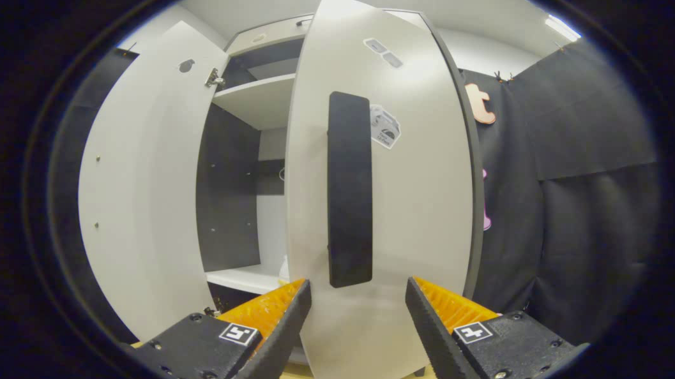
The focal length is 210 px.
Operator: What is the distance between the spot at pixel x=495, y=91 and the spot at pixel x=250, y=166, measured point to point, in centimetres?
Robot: 131.8
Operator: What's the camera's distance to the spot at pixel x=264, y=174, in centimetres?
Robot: 61.9
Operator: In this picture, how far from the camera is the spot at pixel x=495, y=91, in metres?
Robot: 0.784
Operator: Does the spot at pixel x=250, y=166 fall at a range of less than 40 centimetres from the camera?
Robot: no
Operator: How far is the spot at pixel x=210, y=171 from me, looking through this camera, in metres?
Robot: 0.387
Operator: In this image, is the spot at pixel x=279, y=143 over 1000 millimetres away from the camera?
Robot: no
